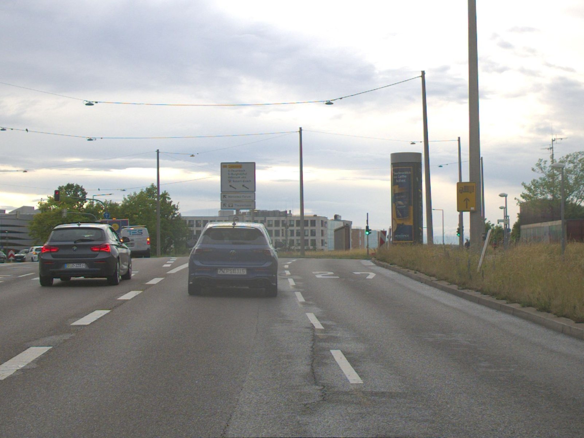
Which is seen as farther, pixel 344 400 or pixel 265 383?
pixel 265 383

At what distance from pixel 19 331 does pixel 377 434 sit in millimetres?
8092

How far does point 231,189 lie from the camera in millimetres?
75364

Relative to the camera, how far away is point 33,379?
36.1 feet

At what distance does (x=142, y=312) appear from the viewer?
18.4m

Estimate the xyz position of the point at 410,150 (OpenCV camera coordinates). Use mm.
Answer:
(5435, -3137, 57390)

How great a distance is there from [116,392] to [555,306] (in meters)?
10.2

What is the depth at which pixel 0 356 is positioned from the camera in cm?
1279

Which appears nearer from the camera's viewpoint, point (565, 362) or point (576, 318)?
point (565, 362)

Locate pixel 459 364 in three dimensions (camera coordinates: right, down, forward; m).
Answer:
(1.66, 1.42, 12.33)

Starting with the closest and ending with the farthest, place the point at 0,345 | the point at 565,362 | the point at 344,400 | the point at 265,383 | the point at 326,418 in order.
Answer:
1. the point at 326,418
2. the point at 344,400
3. the point at 265,383
4. the point at 565,362
5. the point at 0,345

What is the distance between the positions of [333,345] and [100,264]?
1407 centimetres

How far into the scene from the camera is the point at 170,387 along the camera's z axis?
34.6ft

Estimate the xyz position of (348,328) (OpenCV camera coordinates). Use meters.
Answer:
(0.73, 1.42, 16.33)

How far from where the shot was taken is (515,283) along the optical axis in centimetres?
2287

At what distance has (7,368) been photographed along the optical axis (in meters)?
11.7

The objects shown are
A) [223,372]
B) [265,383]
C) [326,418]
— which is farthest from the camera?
[223,372]

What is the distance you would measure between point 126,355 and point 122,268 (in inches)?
586

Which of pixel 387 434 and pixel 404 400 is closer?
pixel 387 434

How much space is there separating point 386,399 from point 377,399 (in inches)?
3.0

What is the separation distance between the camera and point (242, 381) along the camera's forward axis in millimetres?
10860

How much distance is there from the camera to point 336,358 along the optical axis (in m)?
12.7

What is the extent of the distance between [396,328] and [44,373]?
6343 millimetres
